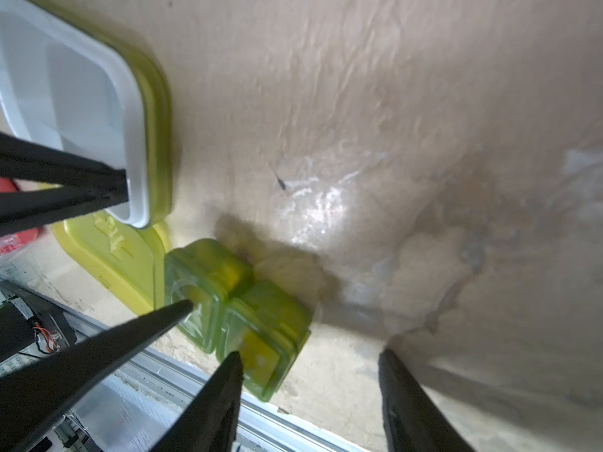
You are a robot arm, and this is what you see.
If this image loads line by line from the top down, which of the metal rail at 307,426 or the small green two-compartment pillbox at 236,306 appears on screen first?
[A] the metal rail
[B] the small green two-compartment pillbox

[B]

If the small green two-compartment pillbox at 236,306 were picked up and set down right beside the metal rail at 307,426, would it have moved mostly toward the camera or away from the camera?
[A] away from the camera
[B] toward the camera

[A]

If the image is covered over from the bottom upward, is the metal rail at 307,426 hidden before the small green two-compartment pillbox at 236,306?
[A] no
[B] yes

[B]

